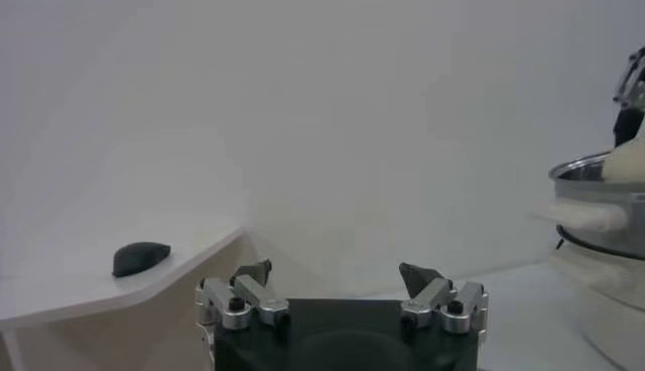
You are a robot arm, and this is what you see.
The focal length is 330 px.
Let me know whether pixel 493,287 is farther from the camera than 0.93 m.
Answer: no
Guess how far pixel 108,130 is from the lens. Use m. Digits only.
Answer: 0.662
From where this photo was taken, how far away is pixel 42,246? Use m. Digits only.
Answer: 0.722
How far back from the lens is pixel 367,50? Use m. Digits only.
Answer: 0.614
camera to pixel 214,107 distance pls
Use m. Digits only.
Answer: 0.645
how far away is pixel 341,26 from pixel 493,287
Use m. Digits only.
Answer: 0.558
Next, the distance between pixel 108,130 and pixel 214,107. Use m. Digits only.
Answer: 0.225
